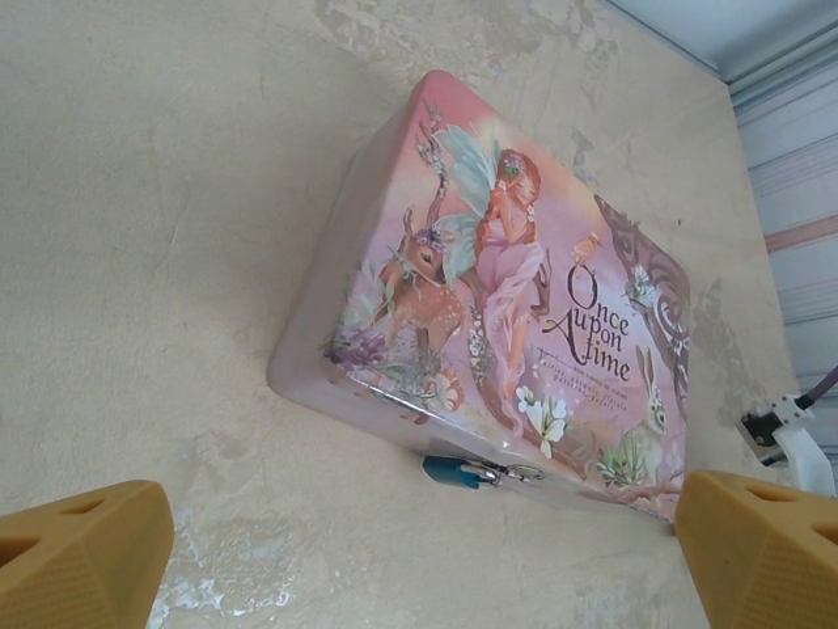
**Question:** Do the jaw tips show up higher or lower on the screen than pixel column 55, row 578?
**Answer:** Higher

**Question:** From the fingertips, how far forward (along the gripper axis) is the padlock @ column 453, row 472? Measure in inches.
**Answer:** 5.6 in

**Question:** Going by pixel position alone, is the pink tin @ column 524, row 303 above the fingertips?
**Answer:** Yes

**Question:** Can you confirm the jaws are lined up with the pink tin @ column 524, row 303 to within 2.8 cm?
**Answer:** No

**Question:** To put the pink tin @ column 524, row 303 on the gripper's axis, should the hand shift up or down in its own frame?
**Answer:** Down

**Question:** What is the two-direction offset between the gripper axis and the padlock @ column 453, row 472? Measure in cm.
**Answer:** 2.0 cm to the right, 12.9 cm down

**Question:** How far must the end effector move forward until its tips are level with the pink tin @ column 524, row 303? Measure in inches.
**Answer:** 6.8 in

